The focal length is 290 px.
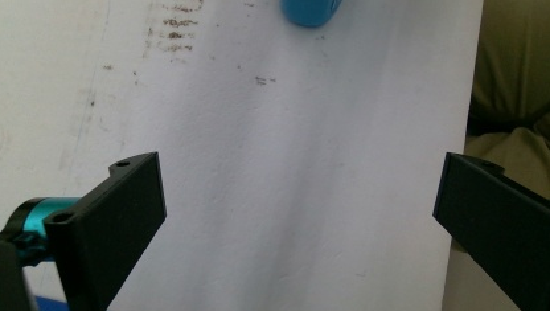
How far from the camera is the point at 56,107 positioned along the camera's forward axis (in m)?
0.23

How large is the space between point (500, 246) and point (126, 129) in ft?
0.78

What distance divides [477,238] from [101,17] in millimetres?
290

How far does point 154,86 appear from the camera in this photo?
9.01 inches

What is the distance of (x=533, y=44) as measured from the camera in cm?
34.8

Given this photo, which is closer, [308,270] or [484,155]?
[308,270]

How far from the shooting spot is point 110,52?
0.23 meters

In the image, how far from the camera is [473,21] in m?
0.23

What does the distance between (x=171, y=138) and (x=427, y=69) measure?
208 mm

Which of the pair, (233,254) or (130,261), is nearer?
(130,261)

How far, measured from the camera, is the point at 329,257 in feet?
0.69

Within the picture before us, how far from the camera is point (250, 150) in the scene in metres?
0.22

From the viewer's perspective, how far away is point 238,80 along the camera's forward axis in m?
0.23

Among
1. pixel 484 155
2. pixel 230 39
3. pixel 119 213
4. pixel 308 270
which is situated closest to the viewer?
pixel 119 213

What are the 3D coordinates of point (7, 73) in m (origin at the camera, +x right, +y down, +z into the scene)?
(-0.220, -0.067, 0.234)

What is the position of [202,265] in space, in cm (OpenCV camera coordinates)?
(-5.4, 8.2, 21.3)

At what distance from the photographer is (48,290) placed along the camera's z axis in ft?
0.70

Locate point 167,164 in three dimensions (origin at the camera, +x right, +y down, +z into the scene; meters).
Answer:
(-0.084, 0.007, 0.222)

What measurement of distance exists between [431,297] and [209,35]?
0.26 m

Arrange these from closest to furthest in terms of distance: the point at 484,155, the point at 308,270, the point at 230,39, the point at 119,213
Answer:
the point at 119,213 < the point at 308,270 < the point at 230,39 < the point at 484,155

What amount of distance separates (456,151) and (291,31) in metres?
0.16

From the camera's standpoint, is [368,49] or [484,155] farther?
[484,155]

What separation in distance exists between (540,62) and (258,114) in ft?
1.21
